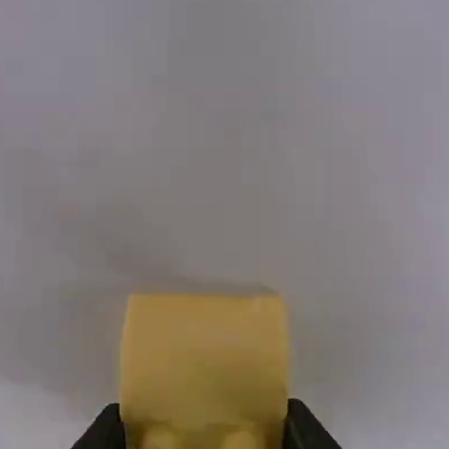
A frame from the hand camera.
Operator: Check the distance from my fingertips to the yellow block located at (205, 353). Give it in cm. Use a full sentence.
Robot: Distance from the claw tips to the yellow block located at (205, 353) is estimated at 2.2cm.
